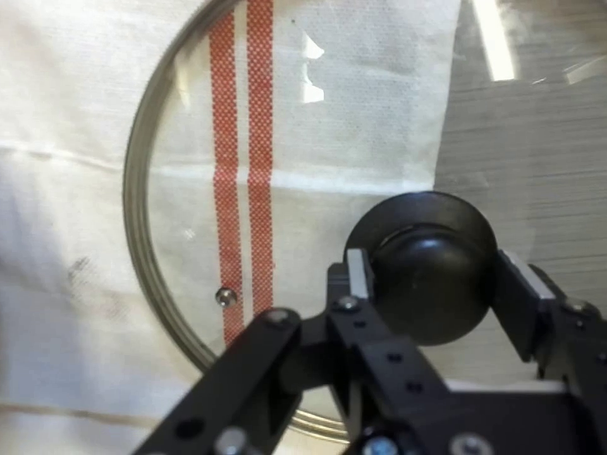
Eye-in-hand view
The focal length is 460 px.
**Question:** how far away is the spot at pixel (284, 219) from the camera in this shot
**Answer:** 8.4 in.

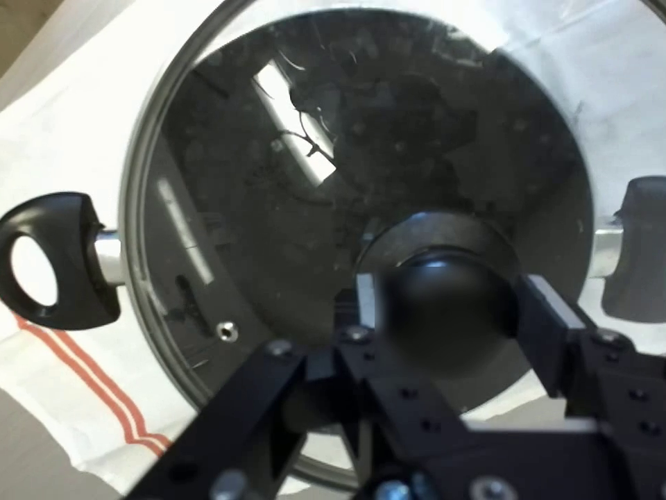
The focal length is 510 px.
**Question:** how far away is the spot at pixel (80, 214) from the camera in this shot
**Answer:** 11.0 in.

